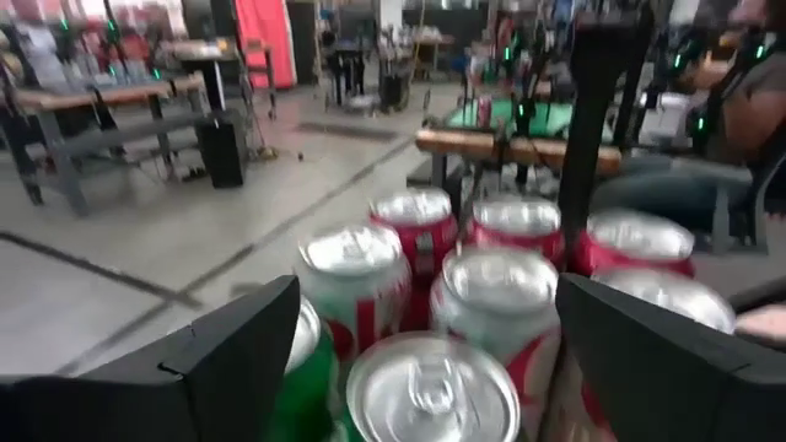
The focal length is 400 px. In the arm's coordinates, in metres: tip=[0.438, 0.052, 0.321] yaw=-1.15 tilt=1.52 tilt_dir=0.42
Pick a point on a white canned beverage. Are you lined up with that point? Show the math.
White canned beverage: at (430, 387)
Going straight down, the gripper lands at: (425, 401)
Gap right in the picture ≈ 0.003 m
Gap up in the picture ≈ 0.006 m
Picture right, in the arm's axes = (cos(yaw), sin(yaw)) = (cos(-1.15), sin(-1.15)) = (0.408, -0.913)
Picture up, in the arm's axes = (-sin(yaw), cos(yaw)) = (0.913, 0.408)
Move = gap right * picture right + gap up * picture up = 0.003 * (0.408, -0.913) + 0.006 * (0.913, 0.408) = (0.007, 0.000) m
Goal = tip + move = (0.438, 0.052) + (0.007, 0.000) = (0.445, 0.052) m
Distance to move = sqrt(0.007^2 + 0.000^2) = 0.007 m
Lined up (within 0.02 m)? 0.007 < 0.02, so yes
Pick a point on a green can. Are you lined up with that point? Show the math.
Green can: at (307, 400)
Going straight down, the gripper lands at: (425, 401)
Gap right in the picture ≈ -0.041 m
Gap up in the picture ≈ 0.014 m
Picture right, in the arm's axes = (cos(yaw), sin(yaw)) = (cos(-1.15), sin(-1.15)) = (0.408, -0.913)
Picture up, in the arm's axes = (-sin(yaw), cos(yaw)) = (0.913, 0.408)
Move = gap right * picture right + gap up * picture up = -0.041 * (0.408, -0.913) + 0.014 * (0.913, 0.408) = (-0.004, 0.043) m
Goal = tip + move = (0.438, 0.052) + (-0.004, 0.043) = (0.434, 0.095) m
Distance to move = sqrt((-0.004)^2 + 0.043^2) = 0.043 m
Lined up (within 0.02 m)? 0.043 >= 0.02, so no
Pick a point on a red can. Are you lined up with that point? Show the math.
Red can: at (513, 222)
Going straight down, the gripper lands at: (425, 401)
Gap right in the picture ≈ 0.063 m
Gap up in the picture ≈ 0.134 m
Picture right, in the arm's axes = (cos(yaw), sin(yaw)) = (cos(-1.15), sin(-1.15)) = (0.408, -0.913)
Picture up, in the arm's axes = (-sin(yaw), cos(yaw)) = (0.913, 0.408)
Move = gap right * picture right + gap up * picture up = 0.063 * (0.408, -0.913) + 0.134 * (0.913, 0.408) = (0.148, -0.003) m
Goal = tip + move = (0.438, 0.052) + (0.148, -0.003) = (0.586, 0.049) m
Distance to move = sqrt(0.148^2 + (-0.003)^2) = 0.148 m
Lined up (within 0.02 m)? 0.148 >= 0.02, so no
